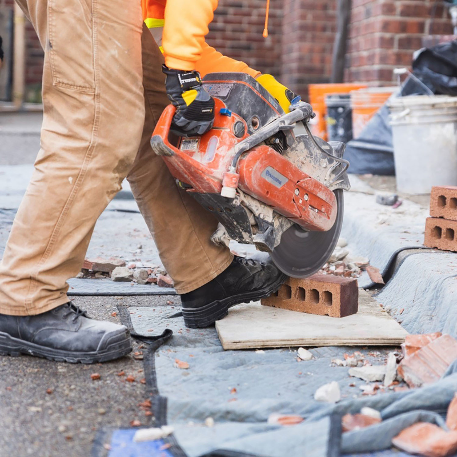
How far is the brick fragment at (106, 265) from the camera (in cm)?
311.3
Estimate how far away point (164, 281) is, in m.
2.947
